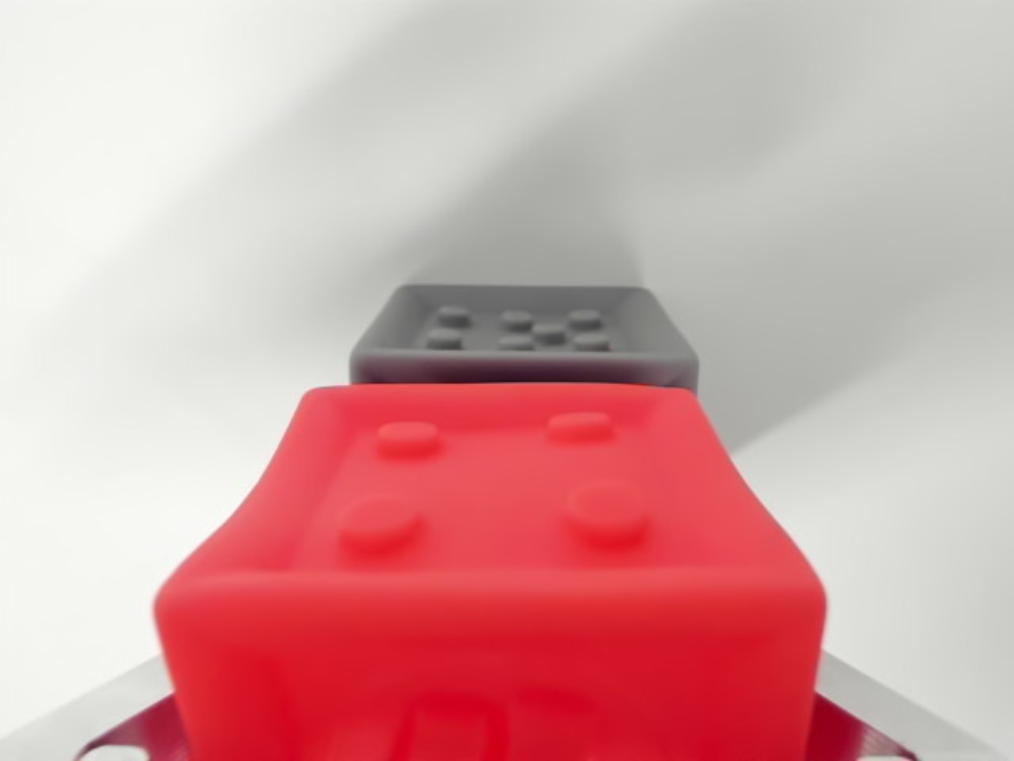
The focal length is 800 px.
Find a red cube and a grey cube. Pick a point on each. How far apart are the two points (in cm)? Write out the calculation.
Red cube: pixel (484, 571), depth ≈ 6.7 cm
Grey cube: pixel (438, 333), depth ≈ 13.4 cm
Gap across the image ≈ 2.6 cm
Depth gap = 13.4 - 6.7 = 6.7 cm
Distance = √(gap across the image² + depth gap²) = √(2.6² + 6.7²) = 7.2 cm
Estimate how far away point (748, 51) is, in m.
0.157
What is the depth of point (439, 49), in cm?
15.8
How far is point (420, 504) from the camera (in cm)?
7.9
